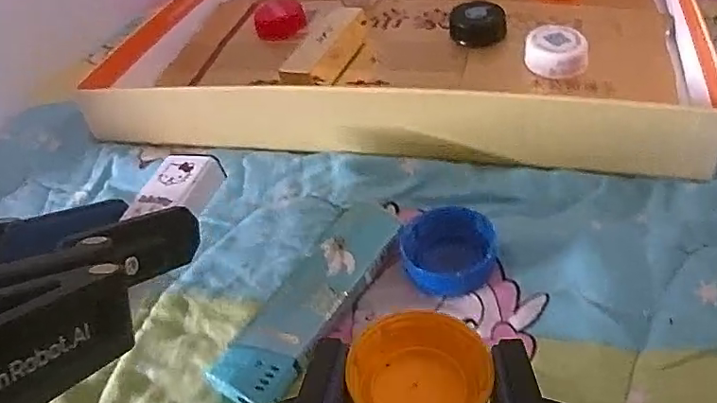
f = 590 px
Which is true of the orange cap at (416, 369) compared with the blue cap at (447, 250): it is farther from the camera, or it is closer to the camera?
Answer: closer
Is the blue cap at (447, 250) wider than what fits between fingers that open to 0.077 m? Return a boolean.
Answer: False
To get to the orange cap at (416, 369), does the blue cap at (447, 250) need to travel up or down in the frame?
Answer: down
